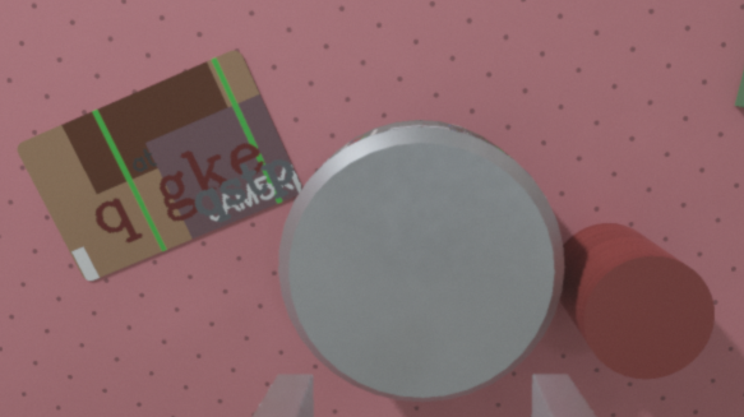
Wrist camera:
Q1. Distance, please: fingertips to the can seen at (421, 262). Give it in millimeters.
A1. 63 mm

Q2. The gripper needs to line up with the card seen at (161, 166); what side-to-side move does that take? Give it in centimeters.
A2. 8.9 cm to the left

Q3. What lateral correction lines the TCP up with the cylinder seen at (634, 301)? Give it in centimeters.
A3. 6.3 cm to the right

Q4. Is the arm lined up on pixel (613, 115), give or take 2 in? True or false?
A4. false

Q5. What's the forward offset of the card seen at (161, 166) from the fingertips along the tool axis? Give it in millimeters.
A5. 96 mm

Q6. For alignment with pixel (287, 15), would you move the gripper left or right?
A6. left

